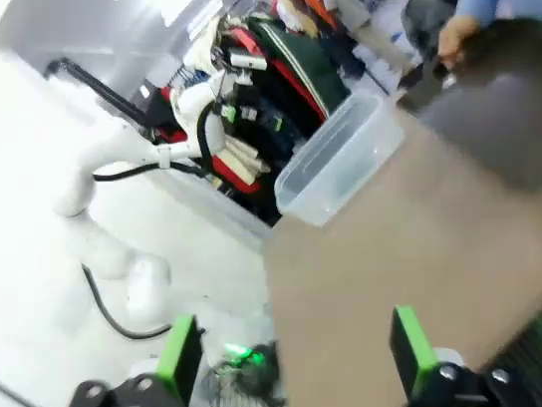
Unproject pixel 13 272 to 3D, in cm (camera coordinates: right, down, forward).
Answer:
(-135.6, 34.9, 151.8)

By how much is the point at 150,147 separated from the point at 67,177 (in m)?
0.225

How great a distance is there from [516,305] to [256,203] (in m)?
2.004

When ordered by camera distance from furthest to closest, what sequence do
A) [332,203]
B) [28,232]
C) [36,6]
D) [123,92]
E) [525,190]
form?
[123,92]
[36,6]
[28,232]
[332,203]
[525,190]

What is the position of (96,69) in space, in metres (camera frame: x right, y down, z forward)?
(-1.963, -1.498, 3.504)

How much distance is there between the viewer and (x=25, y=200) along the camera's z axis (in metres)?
1.568

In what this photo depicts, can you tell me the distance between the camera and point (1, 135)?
1.525 m

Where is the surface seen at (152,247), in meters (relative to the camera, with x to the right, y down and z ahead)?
(-0.669, 0.247, 1.950)

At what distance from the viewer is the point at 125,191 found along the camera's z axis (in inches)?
72.89

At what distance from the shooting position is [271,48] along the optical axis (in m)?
1.724

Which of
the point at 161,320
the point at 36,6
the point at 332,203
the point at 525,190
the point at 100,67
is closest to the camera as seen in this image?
the point at 525,190

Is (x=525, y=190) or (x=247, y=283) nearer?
(x=525, y=190)

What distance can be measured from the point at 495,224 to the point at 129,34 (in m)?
4.340

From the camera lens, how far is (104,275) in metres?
0.883

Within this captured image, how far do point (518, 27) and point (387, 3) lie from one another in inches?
243.75

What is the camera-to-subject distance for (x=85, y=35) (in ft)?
8.824

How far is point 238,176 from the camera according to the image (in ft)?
6.810

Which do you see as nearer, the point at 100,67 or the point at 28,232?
the point at 28,232

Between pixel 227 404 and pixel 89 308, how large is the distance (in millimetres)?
1117

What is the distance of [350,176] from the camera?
0.733 metres

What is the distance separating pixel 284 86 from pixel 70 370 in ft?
6.265

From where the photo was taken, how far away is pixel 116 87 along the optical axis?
15.374 ft

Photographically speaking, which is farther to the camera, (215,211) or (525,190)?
(215,211)
